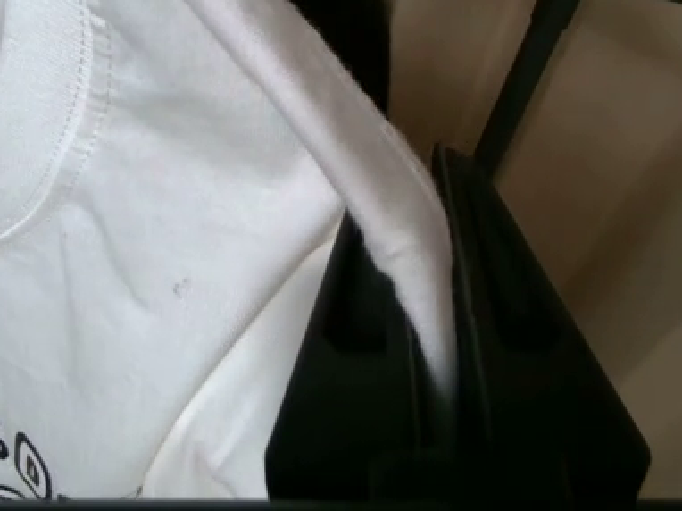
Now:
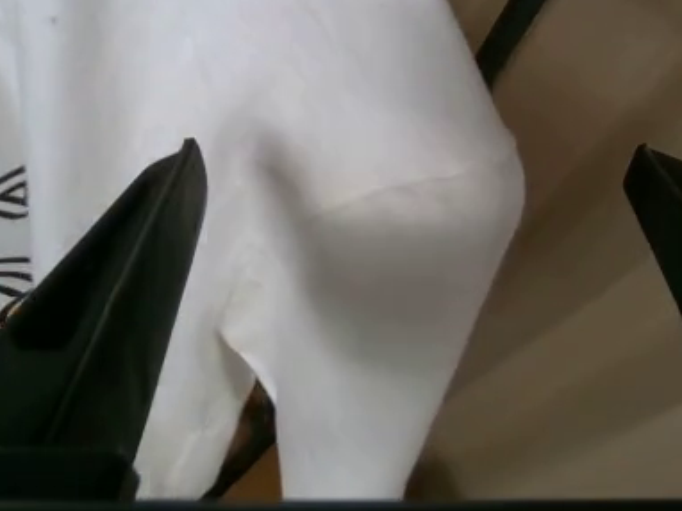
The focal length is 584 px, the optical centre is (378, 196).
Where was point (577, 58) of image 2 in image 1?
[591, 119]
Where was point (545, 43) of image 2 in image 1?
[557, 109]
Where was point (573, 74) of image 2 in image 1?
[590, 134]
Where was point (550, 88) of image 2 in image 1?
[570, 150]
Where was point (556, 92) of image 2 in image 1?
[575, 153]
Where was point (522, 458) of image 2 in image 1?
out of view
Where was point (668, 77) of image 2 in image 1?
out of view
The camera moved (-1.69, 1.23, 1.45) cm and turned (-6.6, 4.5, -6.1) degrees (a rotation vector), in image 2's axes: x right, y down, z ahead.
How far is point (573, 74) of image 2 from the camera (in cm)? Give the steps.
In image 1: (590, 134)
Lens distortion: small
With the camera's turn undone = (590, 134) rotated by (6.6, -4.5, 6.1) degrees = (551, 88)
Parallax in x = 551 − 573 = -22 px
Pixels from centre = 551 − 378 = 173 px
Depth = (focal length × move right − pixels from centre × move ahead) / parallax = (584 × (-1.69) − 173 × 1.45) / (-22) = (-986.96 − 250.85) / (-22) = -1237.81 / (-22) = 56.3 cm
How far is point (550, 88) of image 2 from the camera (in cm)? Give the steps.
In image 1: (570, 150)
Lens distortion: small
With the camera's turn undone = (570, 150) rotated by (6.6, -4.5, 6.1) degrees = (530, 102)
Parallax in x = 530 − 550 = -20 px
Pixels from centre = 530 − 378 = 152 px
Depth = (focal length × move right − pixels from centre × move ahead) / parallax = (584 × (-1.69) − 152 × 1.45) / (-20) = (-986.96 − 220.4) / (-20) = -1207.36 / (-20) = 60.4 cm
